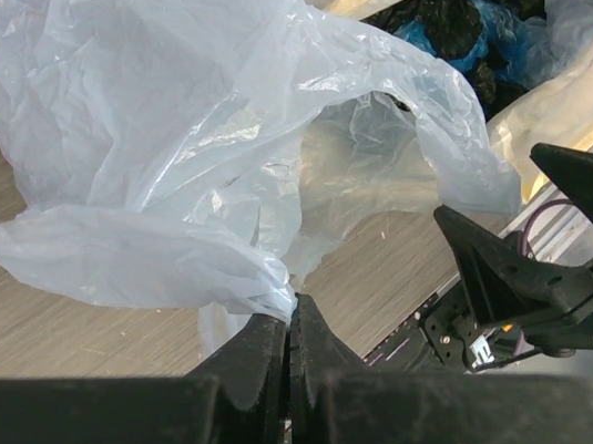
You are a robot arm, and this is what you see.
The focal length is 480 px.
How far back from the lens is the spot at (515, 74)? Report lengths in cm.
Roughly 51.2cm.
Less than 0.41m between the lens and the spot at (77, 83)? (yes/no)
Yes.
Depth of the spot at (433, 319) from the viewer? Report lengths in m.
Roughly 0.551m.
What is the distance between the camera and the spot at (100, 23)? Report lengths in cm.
Roughly 19.8cm.
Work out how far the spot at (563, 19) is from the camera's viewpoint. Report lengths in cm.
Roughly 47.0cm.
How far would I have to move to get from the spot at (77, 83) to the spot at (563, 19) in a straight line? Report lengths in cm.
Roughly 46.5cm.
